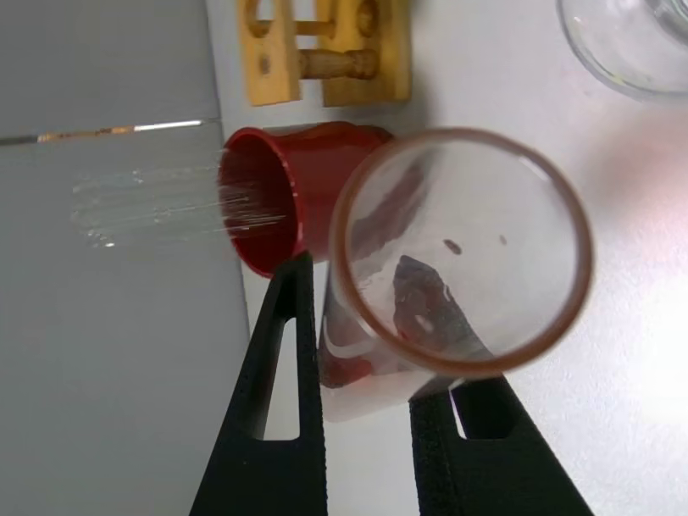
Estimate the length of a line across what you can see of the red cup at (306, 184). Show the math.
Real size ≈ 6.8 cm
Edges: (302, 126), (311, 254)
Apparent size = √((311 - 302)² + (254 - 126)²) = 128 px
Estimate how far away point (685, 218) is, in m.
0.22
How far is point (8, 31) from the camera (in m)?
0.37
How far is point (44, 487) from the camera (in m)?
0.45
